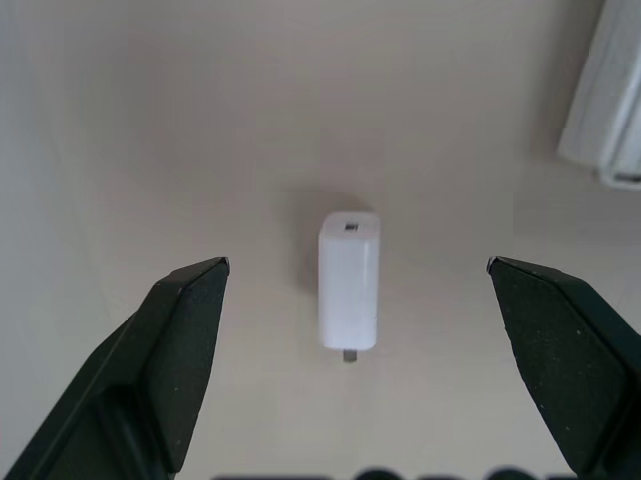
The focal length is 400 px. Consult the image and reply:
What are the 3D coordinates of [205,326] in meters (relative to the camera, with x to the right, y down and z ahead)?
(-0.025, 0.018, 0.084)

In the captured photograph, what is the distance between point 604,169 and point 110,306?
0.24 m

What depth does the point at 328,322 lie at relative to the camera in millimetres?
161

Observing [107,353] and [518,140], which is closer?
[107,353]

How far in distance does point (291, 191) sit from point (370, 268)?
50mm

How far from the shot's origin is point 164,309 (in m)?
0.07

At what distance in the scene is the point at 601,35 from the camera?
0.14 metres

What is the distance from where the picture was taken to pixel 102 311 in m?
0.22

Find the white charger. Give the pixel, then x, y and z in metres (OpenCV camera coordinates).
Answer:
(348, 292), at (0.011, 0.020, 0.156)

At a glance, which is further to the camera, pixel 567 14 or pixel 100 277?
pixel 100 277

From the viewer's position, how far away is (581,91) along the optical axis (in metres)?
0.14

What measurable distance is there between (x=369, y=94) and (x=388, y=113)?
0.01 meters

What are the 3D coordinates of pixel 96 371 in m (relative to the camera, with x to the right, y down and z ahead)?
(-0.035, 0.020, 0.060)

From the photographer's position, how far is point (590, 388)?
0.07 meters

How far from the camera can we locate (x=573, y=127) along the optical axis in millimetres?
148

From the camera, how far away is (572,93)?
14.5cm

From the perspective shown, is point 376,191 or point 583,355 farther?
point 376,191
